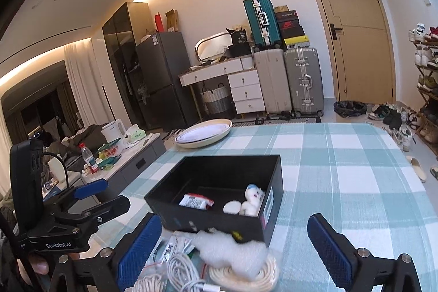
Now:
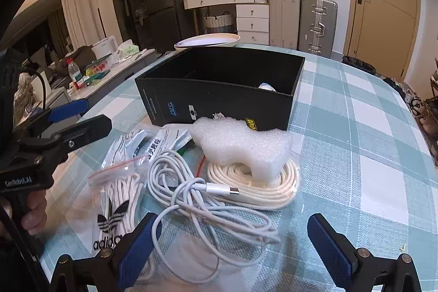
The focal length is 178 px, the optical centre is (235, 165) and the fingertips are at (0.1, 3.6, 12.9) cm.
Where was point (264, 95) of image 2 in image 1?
[241, 218]
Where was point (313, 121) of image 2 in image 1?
[297, 209]
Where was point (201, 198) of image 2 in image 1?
out of view
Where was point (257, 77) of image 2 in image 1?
[244, 179]
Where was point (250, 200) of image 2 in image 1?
[240, 291]
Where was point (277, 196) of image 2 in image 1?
[260, 287]
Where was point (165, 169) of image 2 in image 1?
[179, 266]
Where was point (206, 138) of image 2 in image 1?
[203, 251]
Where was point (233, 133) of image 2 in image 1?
[222, 247]
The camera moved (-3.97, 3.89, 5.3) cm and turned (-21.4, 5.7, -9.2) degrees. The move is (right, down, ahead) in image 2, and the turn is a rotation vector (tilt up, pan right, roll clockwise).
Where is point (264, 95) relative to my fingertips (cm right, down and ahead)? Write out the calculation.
Same point in image 1: (241, 218)
Lens distortion: too large to triangulate
Estimated depth ≈ 12.9 cm
Right of the camera ≈ 2.3 cm
Down from the camera ≈ -5.4 cm
Offset = (right, down, depth) − fingertips = (2.3, -5.4, 12.9) − (0.1, 3.6, 12.9) = (2.2, -9.0, 0.0) cm
Between the fingers? no
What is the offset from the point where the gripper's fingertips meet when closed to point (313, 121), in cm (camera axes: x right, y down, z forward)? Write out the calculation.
Same point in image 1: (297, 209)
Lens distortion: too large to triangulate
Estimated depth ≈ 21.5 cm
Right of the camera ≈ 10.4 cm
Down from the camera ≈ -5.8 cm
Offset = (right, down, depth) − fingertips = (10.4, -5.8, 21.5) − (0.1, 3.6, 12.9) = (10.3, -9.4, 8.6) cm
Between the fingers? no
